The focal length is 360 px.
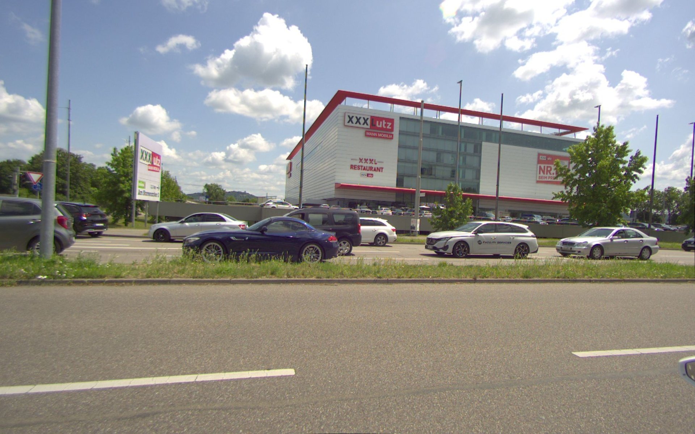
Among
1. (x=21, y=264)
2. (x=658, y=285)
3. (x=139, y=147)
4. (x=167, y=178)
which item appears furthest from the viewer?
(x=167, y=178)

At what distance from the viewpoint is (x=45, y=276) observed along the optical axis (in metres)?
5.83

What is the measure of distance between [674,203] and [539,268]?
4258cm

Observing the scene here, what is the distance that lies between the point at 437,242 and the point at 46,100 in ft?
38.8

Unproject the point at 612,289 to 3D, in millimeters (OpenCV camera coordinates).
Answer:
(5439, 1391, 7381)

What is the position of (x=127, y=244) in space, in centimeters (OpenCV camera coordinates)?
(-895, 96, 1431)

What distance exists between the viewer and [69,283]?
19.0ft

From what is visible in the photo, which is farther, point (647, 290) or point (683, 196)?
point (683, 196)

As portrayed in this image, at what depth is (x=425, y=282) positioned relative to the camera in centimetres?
728

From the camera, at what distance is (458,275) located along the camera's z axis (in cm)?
770

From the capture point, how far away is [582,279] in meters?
8.31

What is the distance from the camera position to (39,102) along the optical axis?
21.1 feet

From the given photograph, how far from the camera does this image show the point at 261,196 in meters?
77.7

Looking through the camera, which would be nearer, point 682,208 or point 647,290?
point 647,290

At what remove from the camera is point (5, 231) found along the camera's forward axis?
27.8ft

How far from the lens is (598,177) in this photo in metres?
31.4

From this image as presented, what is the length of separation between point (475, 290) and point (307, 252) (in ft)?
14.8

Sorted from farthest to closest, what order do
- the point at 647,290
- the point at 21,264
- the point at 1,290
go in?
1. the point at 647,290
2. the point at 21,264
3. the point at 1,290

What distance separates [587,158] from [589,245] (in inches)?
820

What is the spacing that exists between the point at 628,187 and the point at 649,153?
6.28 meters

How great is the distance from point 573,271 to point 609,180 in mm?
31346

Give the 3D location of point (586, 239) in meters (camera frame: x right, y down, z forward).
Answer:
(10.08, 0.83, 15.23)

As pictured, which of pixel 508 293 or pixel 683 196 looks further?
pixel 683 196
